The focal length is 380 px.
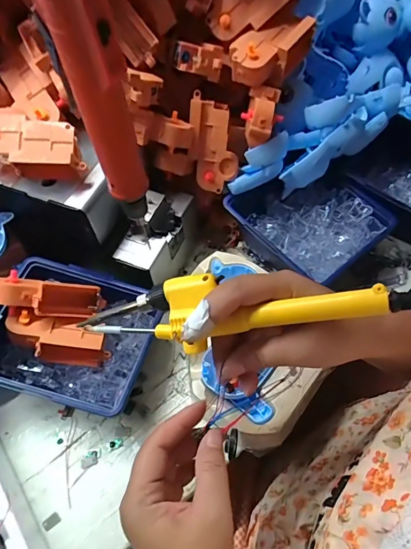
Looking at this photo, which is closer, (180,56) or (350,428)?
(350,428)

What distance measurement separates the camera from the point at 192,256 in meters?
0.531

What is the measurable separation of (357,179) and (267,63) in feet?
0.544

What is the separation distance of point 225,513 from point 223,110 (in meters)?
0.402

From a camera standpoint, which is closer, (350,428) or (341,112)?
(350,428)

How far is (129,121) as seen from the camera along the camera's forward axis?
0.303 metres

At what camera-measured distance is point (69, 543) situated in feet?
1.085

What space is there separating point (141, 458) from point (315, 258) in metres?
0.322

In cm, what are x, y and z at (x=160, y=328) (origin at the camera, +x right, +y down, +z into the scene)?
(-3.0, 4.1, 26.6)

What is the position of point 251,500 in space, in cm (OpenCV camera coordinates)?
(5.7, 27.2, 41.4)

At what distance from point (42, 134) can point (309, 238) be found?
310 mm

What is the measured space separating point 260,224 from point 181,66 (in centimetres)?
18.7

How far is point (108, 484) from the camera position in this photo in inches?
14.16

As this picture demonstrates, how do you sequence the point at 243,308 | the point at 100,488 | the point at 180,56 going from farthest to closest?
the point at 180,56
the point at 100,488
the point at 243,308

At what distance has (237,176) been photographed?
0.482m

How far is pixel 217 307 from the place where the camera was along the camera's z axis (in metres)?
0.228

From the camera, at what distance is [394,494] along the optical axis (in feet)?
0.688

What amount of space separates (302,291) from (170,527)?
0.163 meters

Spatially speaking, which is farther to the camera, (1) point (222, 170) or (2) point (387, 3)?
(2) point (387, 3)

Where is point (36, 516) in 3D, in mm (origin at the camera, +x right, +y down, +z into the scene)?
(-163, 237, 348)

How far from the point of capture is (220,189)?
0.480m

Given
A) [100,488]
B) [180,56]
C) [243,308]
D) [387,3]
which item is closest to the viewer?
[243,308]

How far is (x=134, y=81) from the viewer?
0.397 metres
